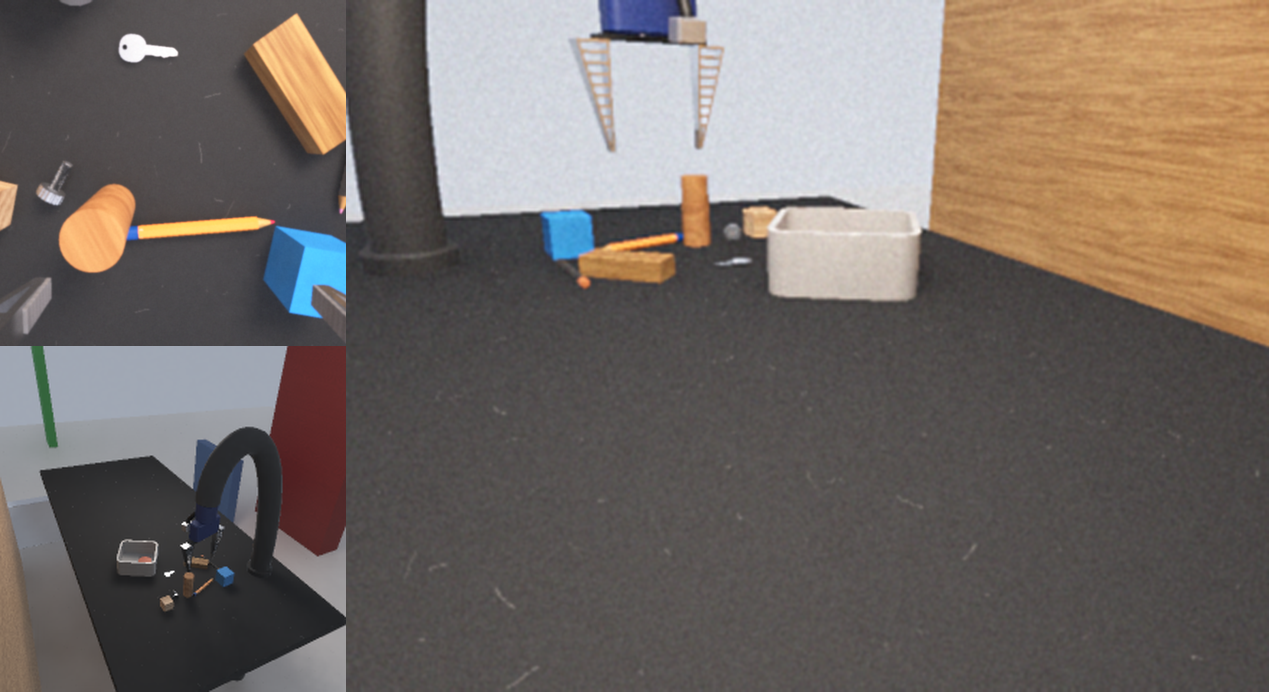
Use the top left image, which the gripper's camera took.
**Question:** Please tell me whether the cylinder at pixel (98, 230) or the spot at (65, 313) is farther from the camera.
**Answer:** The spot at (65, 313).

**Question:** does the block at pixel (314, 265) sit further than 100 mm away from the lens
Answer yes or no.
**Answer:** Yes.

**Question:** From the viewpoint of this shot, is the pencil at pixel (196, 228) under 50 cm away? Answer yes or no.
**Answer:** Yes.

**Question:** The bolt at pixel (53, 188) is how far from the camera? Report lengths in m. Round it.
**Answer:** 0.20 m.

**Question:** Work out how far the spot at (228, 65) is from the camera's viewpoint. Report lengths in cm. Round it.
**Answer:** 21 cm.

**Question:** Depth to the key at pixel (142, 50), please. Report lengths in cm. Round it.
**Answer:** 20 cm.

